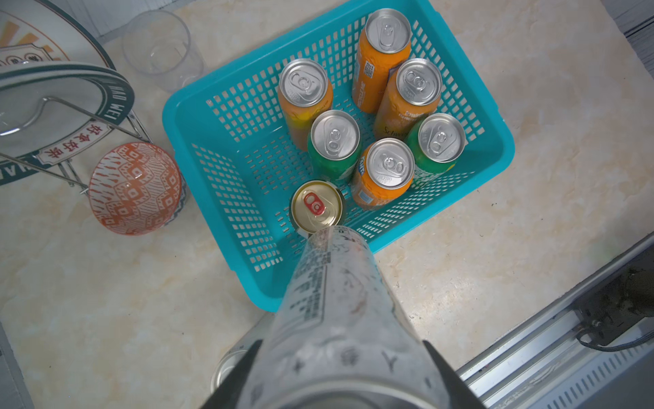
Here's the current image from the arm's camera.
what is distance between the teal basket located at (176, 134) and the orange patterned bowl located at (134, 187) Answer: 147mm
what is distance between the point at (417, 279) and the gold-topped green can located at (317, 205) Answer: 209mm
what is distance between the point at (598, 166) and the point at (237, 69) Answer: 577mm
what is distance between the point at (376, 233) and the point at (316, 199) Answer: 79mm
what is distance between the point at (449, 202) and the point at (429, 169) Answer: 42mm
What is the distance between the camera and the gold-topped green can located at (317, 205)? Answer: 243mm
Camera-to-point at (429, 169) range? Answer: 265mm
